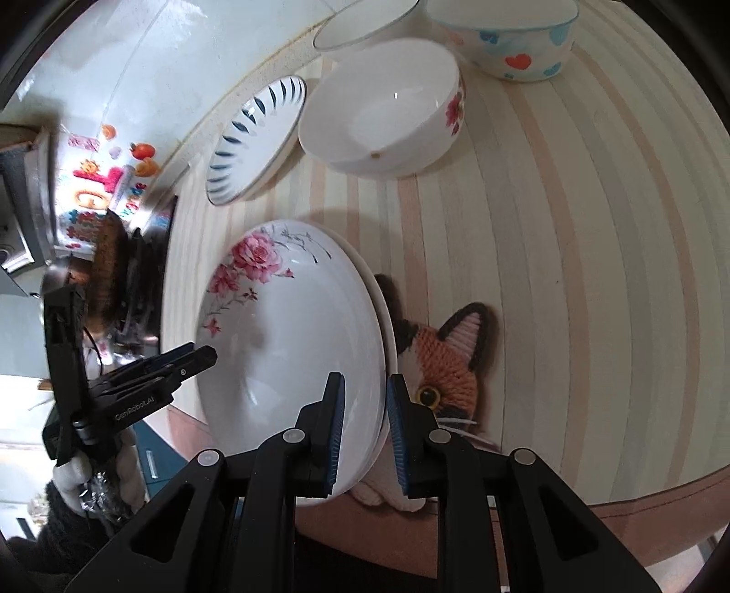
[request] So how far away from us is pixel 422,253 in this picture? Answer in a sentence.
[reply] That's 0.169 m.
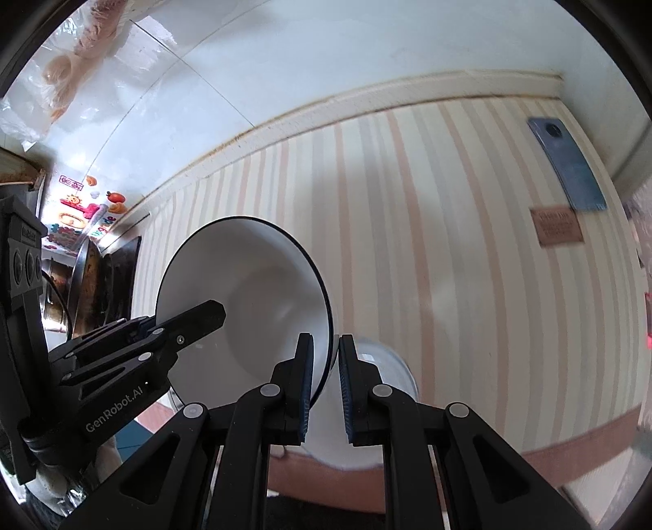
[request] So how far away from us is pixel 513,374 in this picture? Answer in a sentence.
[reply] That's 0.187 m.
